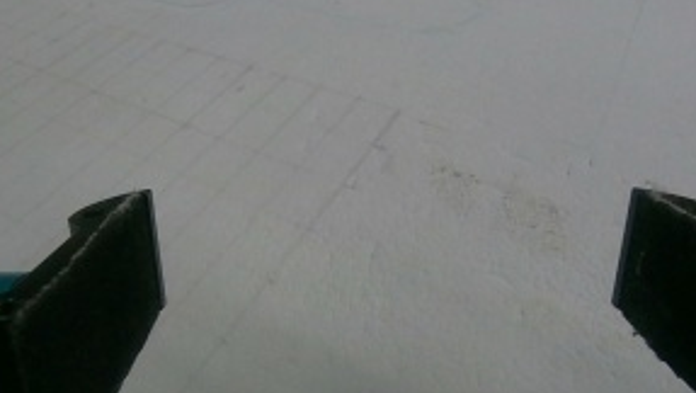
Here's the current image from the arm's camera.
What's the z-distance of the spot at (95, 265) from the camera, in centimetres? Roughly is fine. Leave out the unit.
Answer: 7
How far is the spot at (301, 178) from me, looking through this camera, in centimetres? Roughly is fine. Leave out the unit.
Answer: 20
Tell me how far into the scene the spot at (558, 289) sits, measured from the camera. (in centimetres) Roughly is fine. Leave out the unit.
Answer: 16
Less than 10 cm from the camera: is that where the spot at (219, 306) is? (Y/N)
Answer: N
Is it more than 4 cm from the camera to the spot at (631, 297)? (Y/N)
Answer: Y
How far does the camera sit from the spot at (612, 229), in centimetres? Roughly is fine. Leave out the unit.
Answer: 18
